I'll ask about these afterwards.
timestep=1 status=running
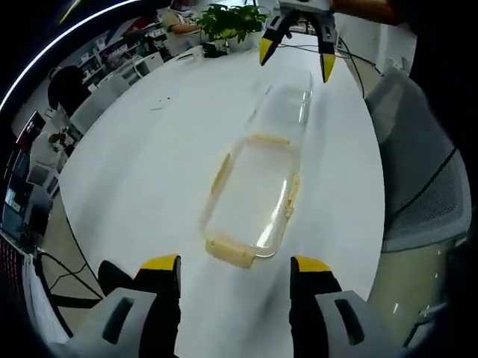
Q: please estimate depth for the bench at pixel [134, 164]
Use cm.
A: 29.6 centimeters
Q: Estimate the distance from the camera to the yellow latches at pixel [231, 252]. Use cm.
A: 17.6 centimeters
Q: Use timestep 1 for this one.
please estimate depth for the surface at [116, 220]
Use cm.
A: 23.5 centimeters
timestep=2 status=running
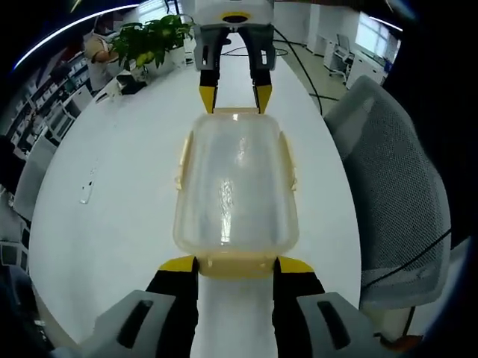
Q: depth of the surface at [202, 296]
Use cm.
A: 17.4 centimeters
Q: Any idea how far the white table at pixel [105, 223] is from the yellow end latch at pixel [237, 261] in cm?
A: 28.4 centimeters
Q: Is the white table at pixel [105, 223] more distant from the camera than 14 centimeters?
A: Yep
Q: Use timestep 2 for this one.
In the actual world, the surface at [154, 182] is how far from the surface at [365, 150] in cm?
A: 43.0 centimeters
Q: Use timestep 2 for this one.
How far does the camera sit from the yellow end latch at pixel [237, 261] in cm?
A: 10.9 centimeters
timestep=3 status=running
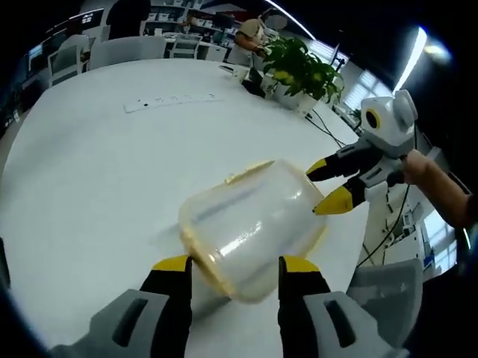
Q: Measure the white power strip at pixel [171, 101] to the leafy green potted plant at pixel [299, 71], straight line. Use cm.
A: 49.1 centimeters
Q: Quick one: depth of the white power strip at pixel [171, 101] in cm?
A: 33.7 centimeters
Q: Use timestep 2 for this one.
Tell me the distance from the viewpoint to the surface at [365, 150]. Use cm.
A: 24.9 centimeters
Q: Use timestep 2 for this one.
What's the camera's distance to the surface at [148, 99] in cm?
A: 41.9 centimeters
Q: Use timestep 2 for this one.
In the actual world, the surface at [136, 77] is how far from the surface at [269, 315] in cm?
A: 91.3 centimeters
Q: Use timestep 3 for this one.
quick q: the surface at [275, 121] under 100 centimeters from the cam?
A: Yep
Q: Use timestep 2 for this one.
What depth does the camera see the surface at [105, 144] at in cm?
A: 33.2 centimeters
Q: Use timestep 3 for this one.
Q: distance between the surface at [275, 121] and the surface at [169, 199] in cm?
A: 41.5 centimeters
